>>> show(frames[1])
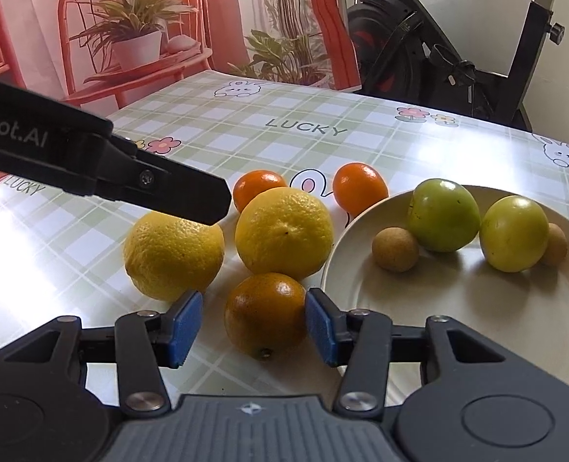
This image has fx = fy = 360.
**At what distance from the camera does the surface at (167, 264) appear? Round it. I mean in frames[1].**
18 cm

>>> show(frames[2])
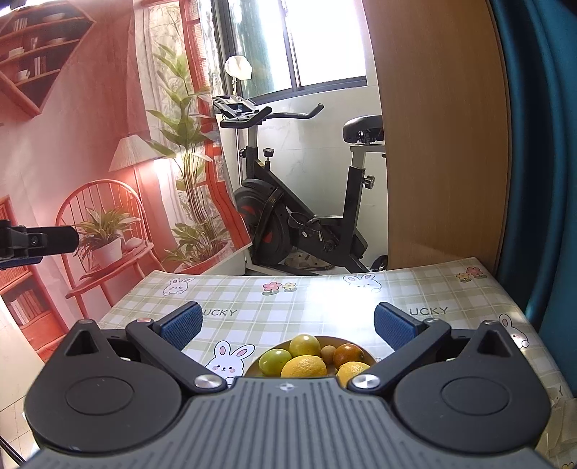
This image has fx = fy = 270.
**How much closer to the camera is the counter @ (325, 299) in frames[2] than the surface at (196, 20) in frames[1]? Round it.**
33 cm

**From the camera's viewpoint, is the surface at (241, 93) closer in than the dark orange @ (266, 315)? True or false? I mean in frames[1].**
false

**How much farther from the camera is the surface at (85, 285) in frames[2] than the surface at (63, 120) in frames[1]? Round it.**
75 cm

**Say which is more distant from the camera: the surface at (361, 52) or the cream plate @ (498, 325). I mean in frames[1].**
the surface at (361, 52)

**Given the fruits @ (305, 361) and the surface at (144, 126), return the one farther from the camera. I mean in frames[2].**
the surface at (144, 126)

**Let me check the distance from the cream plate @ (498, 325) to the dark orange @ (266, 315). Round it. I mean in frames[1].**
13 cm

